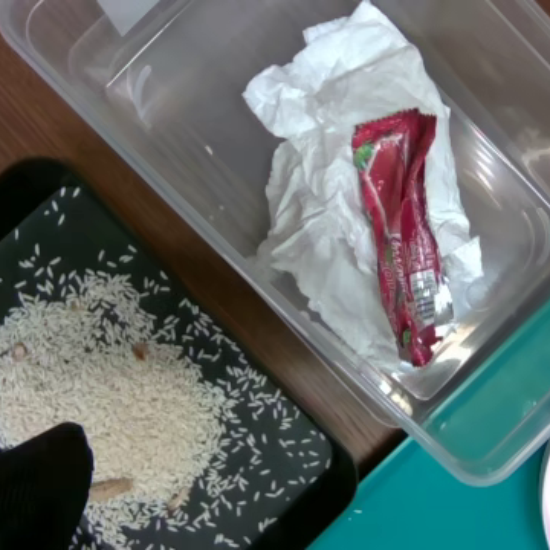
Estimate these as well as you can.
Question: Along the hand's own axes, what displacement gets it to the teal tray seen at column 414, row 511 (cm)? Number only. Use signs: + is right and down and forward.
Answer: +5.7, +21.4, +15.8

